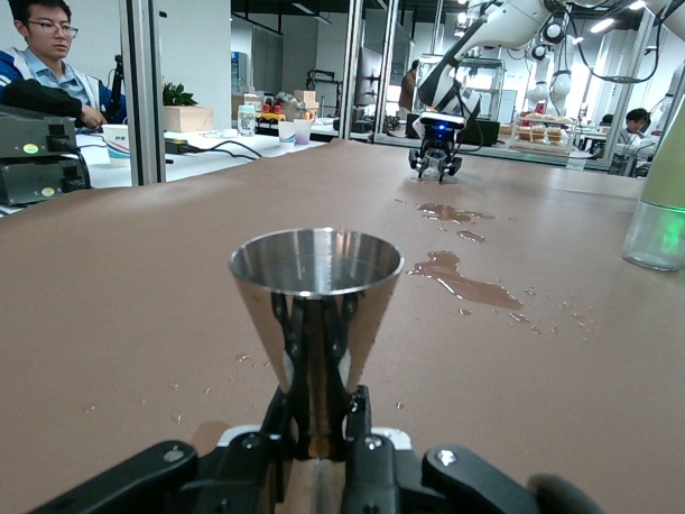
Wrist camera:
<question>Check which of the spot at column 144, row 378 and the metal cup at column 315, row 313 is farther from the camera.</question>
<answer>the spot at column 144, row 378</answer>
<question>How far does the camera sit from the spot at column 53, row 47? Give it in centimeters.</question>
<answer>168.9 cm</answer>
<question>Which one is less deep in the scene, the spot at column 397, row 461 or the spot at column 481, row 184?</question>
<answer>the spot at column 397, row 461</answer>
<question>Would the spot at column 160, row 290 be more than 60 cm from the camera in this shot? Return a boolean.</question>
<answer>false</answer>
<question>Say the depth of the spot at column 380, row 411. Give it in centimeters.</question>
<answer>26.6 cm</answer>
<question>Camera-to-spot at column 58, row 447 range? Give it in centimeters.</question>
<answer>21.9 cm</answer>
